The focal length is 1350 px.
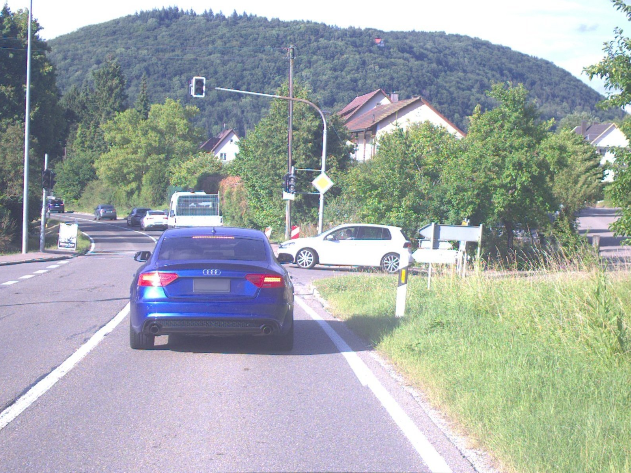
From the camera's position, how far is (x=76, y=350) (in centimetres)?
1472

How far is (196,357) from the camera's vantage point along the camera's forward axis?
14.2 metres

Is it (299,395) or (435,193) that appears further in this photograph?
(435,193)

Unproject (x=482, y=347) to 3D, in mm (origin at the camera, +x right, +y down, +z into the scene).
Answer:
(1630, 1080, 13183)

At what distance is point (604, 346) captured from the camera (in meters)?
13.5

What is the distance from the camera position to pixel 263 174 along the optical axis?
255ft

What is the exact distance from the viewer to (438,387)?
1166 centimetres

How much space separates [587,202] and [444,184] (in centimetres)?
851

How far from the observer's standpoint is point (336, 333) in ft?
57.2

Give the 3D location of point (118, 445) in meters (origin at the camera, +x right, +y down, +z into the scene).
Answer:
(-1.30, 1.37, 8.90)

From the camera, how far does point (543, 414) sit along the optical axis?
9516 mm

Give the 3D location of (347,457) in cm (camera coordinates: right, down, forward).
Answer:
(20, 141, 867)

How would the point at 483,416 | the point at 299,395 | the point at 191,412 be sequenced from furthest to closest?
the point at 299,395 > the point at 191,412 > the point at 483,416

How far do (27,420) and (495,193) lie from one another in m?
36.7

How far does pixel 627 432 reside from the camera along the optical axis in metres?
8.28

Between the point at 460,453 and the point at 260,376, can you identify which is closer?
the point at 460,453

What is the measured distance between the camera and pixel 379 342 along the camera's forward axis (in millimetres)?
16166

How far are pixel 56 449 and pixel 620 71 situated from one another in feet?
30.0

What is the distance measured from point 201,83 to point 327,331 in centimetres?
3219

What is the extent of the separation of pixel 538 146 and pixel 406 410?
3782 cm

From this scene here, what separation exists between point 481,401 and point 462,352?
316cm

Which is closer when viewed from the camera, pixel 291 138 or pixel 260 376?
pixel 260 376

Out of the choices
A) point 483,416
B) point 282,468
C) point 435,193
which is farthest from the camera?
point 435,193
